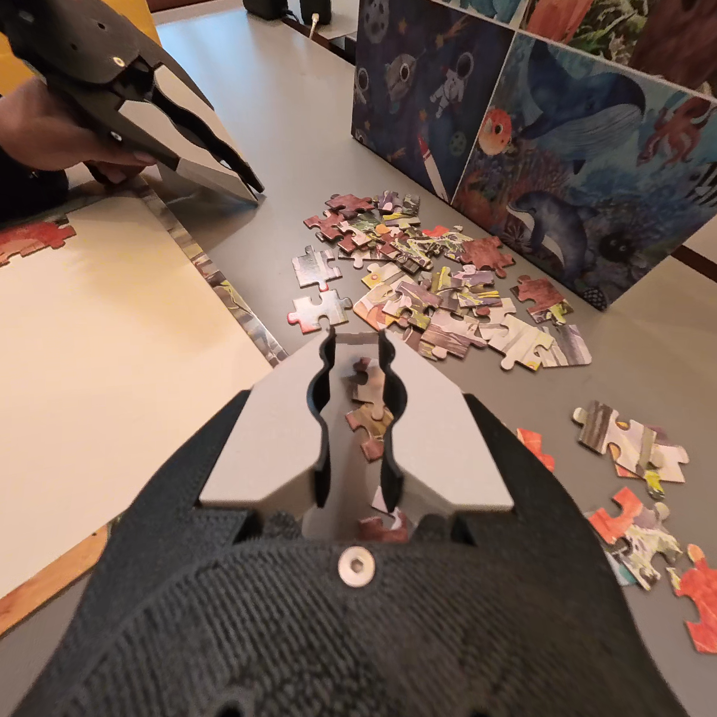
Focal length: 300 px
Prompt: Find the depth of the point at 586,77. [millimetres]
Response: Approximately 168 mm.

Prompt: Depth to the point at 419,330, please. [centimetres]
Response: That's 21.2 cm.

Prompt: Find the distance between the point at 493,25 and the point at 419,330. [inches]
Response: I get 7.7 in.

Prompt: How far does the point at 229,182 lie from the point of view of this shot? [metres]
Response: I'd estimate 0.254 m.

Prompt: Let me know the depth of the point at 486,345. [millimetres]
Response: 206 mm from the camera.

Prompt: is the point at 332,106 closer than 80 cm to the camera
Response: yes

